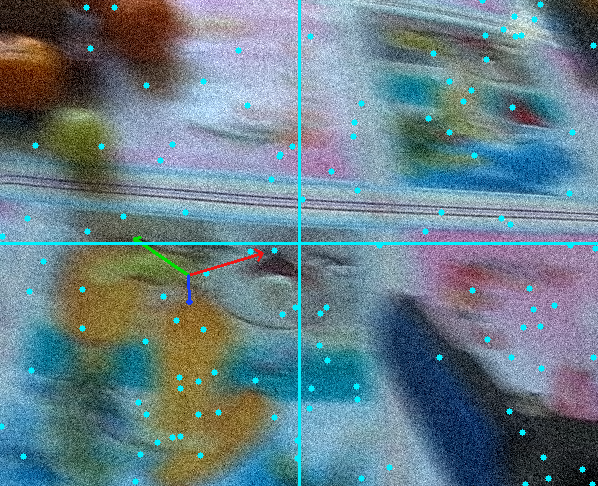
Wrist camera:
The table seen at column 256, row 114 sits 8.7 in from the camera.
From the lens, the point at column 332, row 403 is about 6.6 in away.
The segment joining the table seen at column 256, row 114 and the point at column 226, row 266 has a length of 3.0 in.
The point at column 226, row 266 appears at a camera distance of 7.3 in.
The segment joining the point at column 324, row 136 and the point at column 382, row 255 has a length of 2.5 in.
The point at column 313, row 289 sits 7.4 in from the camera.
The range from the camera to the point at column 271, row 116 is 8.7 in.
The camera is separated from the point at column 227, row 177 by 7.9 in.
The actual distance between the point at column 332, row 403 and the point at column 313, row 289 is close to 1.7 in.
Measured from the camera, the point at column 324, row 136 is 8.8 in away.
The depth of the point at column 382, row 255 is 7.9 in.
